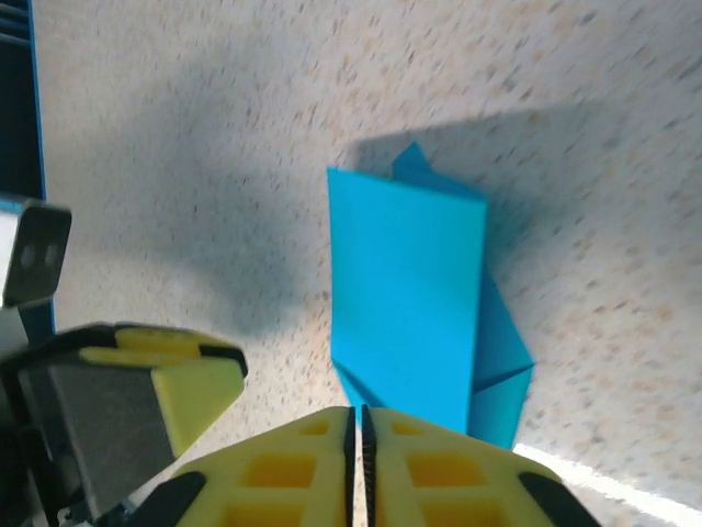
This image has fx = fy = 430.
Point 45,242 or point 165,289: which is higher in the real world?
Point 45,242.
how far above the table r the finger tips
0.084 meters.
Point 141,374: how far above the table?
0.090 meters.
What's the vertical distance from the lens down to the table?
0.150 meters.
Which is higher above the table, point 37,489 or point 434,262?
Point 37,489.
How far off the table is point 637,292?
0.000 meters.
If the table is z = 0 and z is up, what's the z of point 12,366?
0.122 meters.
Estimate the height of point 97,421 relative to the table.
0.103 meters.
